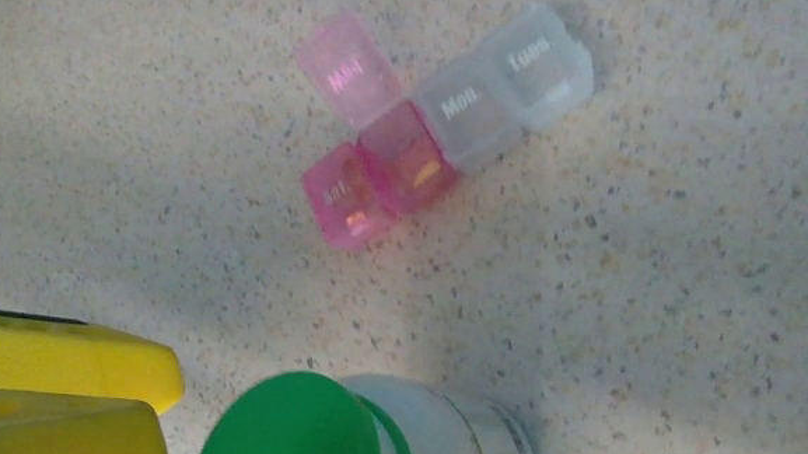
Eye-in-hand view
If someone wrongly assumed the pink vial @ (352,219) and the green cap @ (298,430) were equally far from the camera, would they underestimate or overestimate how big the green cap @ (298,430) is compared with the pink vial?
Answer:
overestimate
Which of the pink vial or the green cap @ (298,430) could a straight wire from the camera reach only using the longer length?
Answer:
the pink vial
